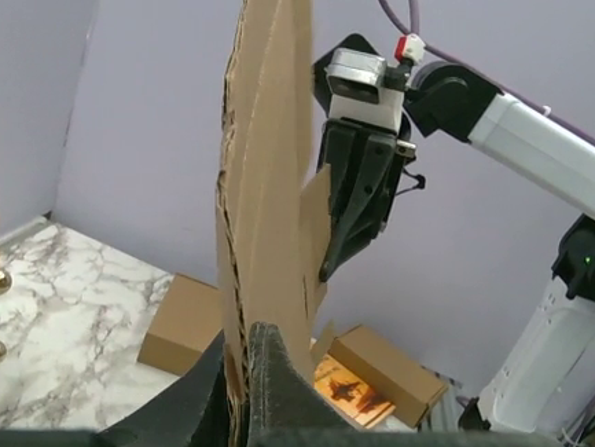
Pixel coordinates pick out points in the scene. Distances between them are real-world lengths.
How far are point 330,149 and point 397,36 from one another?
445mm

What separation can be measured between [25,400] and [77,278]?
0.912 feet

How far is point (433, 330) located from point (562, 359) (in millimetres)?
366

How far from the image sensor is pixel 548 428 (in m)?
0.968

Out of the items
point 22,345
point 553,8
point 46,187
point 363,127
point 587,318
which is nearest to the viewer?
point 363,127

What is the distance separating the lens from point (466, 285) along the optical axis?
93.3 centimetres

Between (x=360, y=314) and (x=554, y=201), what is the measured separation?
367 millimetres

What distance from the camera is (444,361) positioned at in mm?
981

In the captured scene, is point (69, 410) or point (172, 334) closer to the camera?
point (69, 410)

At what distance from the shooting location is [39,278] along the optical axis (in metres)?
0.790

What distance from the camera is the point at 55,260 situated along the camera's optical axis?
0.850 metres

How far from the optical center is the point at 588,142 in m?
0.543

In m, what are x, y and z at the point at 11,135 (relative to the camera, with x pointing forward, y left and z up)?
(0.793, 0.426, 0.131)

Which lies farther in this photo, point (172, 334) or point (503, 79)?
point (503, 79)

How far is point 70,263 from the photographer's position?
861mm

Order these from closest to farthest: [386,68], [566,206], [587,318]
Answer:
[386,68] < [587,318] < [566,206]

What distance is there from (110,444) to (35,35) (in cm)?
85.2

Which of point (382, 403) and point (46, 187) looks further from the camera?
point (46, 187)

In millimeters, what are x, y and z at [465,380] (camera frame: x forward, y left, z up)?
(987, -310, -290)

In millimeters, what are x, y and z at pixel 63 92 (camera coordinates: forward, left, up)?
(887, 385, 214)

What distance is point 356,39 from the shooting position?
18.85 inches

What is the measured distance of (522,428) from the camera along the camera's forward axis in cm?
63.9

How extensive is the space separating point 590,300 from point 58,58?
80.3 cm
